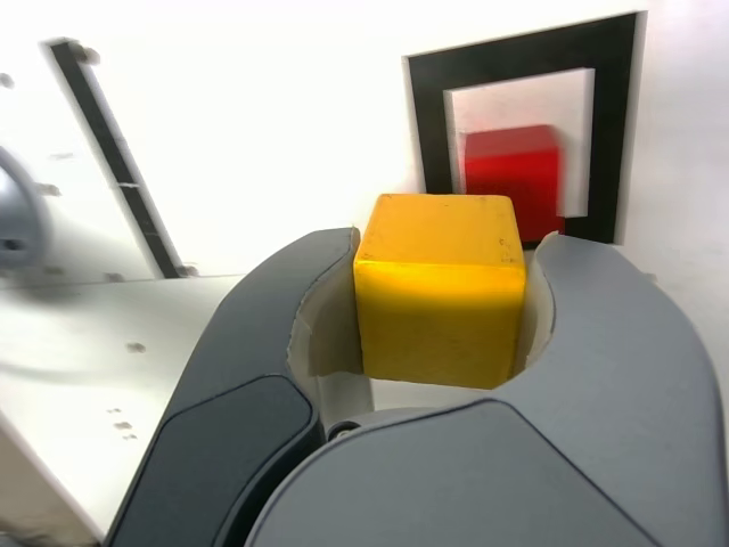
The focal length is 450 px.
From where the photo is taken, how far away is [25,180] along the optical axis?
0.289 meters

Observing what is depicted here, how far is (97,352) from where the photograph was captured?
0.371 metres

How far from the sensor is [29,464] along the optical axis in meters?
0.510

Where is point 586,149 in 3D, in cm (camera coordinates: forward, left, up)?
(20.9, -10.6, 5.9)

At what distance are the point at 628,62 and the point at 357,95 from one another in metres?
0.120

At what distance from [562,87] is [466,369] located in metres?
0.151

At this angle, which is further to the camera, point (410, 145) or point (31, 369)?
point (31, 369)

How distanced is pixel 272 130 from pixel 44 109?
0.466 ft

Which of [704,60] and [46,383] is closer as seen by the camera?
[704,60]

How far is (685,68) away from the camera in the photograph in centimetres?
18.4

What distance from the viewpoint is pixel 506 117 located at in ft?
0.685

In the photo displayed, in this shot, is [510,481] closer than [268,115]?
Yes

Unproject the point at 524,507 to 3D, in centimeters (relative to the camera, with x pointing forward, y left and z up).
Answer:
(5.0, -1.9, -2.7)

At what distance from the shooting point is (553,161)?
0.172m

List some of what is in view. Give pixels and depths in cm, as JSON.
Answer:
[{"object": "red cube", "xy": [512, 169], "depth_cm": 17.7}, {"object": "yellow cube", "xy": [440, 288], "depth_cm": 10.1}]

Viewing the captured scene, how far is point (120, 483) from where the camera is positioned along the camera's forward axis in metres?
0.487

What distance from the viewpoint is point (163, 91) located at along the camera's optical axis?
9.37 inches

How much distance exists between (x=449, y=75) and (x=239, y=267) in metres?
0.171
